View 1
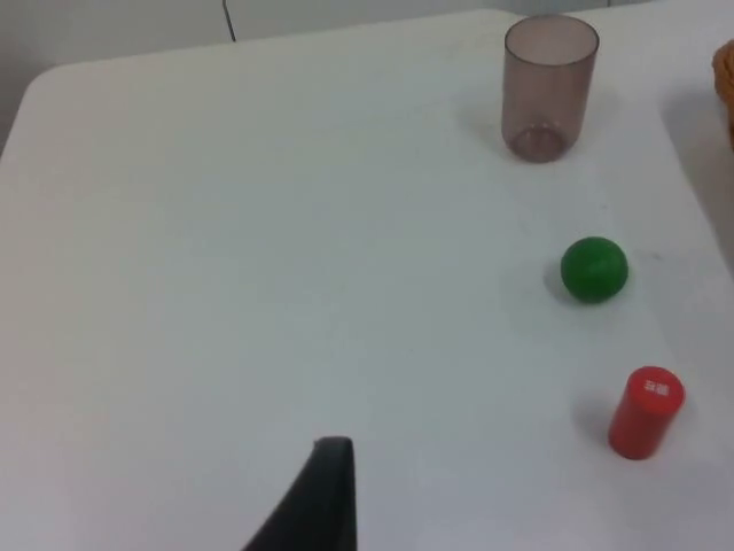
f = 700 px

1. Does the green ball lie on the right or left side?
right
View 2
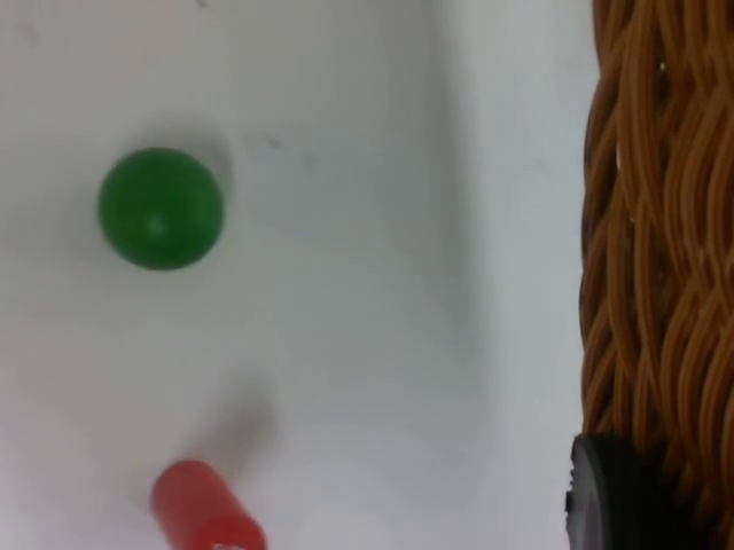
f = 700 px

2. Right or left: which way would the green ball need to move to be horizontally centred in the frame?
right
